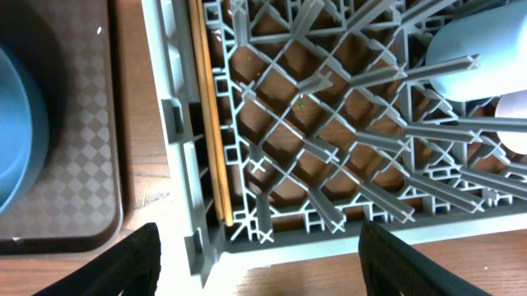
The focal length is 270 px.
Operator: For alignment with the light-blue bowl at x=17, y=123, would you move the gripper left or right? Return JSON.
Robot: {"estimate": "left"}
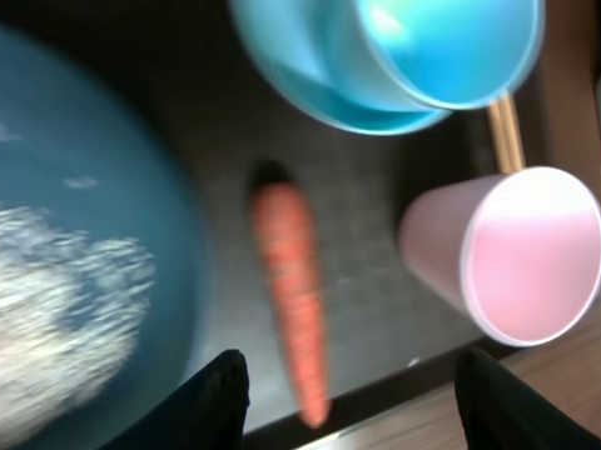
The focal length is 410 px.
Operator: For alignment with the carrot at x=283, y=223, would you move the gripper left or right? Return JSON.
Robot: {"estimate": "left"}
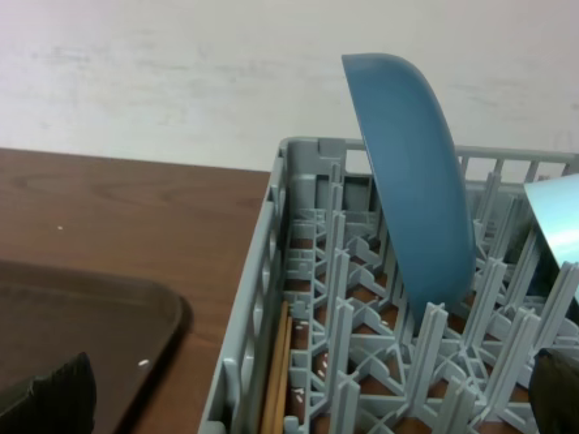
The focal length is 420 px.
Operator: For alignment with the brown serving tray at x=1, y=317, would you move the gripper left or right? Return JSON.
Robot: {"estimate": "left"}
